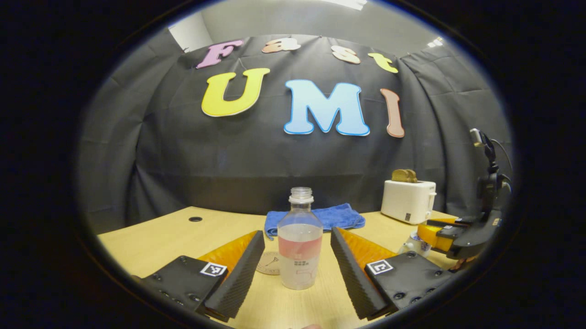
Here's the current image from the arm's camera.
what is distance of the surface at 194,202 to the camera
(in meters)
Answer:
Close to 0.608 meters.
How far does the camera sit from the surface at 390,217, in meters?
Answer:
0.497 meters.
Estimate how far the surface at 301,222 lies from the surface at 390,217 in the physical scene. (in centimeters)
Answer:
Roughly 54.9 centimeters in a straight line.
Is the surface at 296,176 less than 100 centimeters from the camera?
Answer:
yes
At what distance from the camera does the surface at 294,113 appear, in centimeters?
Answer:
The surface at 294,113 sits about 60.5 centimeters away.
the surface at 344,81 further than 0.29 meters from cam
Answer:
yes
